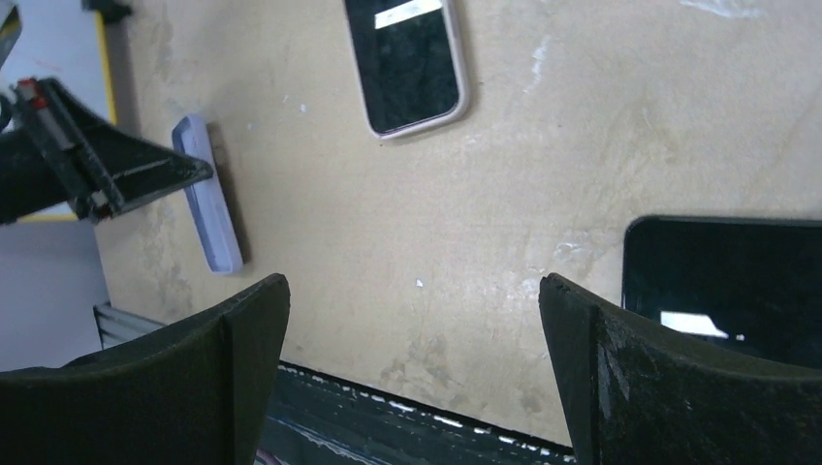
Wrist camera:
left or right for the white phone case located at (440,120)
It's right for the white phone case.
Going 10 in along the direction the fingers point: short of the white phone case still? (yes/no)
No
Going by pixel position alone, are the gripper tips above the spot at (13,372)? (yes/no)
Yes.
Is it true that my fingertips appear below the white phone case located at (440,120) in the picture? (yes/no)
Yes.
